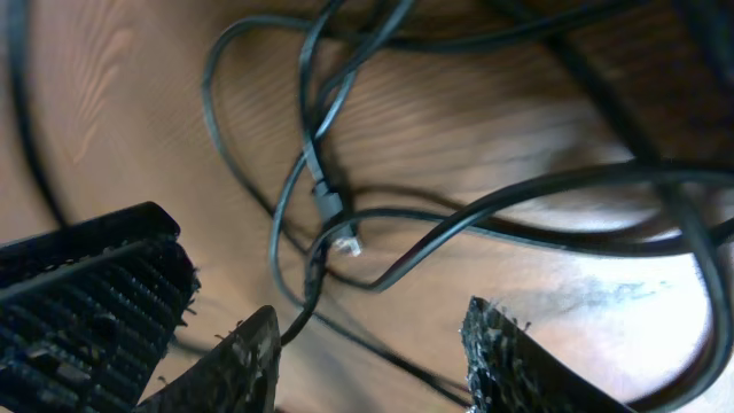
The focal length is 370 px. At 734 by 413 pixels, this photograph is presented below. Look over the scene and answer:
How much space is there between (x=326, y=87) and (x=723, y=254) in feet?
0.44

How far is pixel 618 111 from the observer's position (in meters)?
0.09

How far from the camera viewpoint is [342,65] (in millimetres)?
141

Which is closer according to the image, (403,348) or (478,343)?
(478,343)

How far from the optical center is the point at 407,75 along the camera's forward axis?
0.412 ft

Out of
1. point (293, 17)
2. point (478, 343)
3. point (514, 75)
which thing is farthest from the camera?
point (293, 17)

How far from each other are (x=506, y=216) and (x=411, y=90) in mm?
53

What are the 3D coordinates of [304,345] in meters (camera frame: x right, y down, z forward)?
(-0.047, 0.111, 0.292)

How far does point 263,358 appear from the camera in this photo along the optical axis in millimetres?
92

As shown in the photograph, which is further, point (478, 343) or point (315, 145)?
point (315, 145)

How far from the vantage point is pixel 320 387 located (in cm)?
30.8

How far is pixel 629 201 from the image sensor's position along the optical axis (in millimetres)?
97

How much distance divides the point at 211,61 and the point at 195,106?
4.6 cm

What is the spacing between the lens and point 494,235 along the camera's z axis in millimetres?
130

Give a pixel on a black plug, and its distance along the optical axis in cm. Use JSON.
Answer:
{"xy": [329, 197], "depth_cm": 16.9}

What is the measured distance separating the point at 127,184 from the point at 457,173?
45.2 cm

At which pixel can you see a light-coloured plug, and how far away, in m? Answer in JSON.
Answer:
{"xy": [348, 241], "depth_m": 0.183}

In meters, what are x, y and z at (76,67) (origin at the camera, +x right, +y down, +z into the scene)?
(-0.299, -0.144, 0.383)

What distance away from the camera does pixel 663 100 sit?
84 millimetres
